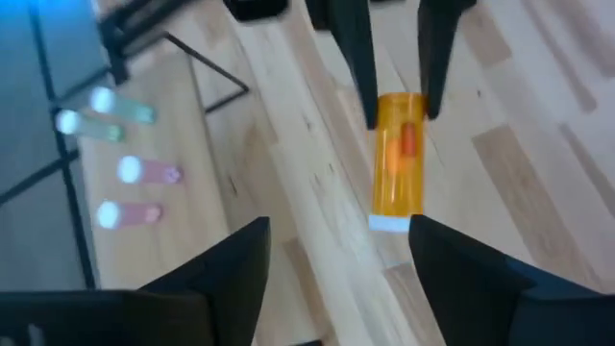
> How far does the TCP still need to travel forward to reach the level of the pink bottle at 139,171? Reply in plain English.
Along where the gripper points, the separation between its tips and the pink bottle at 139,171 is 0.189 meters.
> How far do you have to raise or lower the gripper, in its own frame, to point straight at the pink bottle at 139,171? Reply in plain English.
For the arm to point straight at the pink bottle at 139,171, its up/down shift in gripper coordinates is 0.044 meters down.
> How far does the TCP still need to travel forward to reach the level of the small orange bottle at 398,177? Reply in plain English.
Along where the gripper points, the separation between its tips and the small orange bottle at 398,177 is 0.029 meters.
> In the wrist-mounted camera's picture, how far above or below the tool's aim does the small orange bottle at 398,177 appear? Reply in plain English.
In the end effector frame, the vertical misalignment between the approach axis and the small orange bottle at 398,177 is 0.009 meters up.
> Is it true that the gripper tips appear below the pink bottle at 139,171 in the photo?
Yes.
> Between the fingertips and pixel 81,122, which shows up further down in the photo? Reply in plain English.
In the photo, the fingertips appear further down.
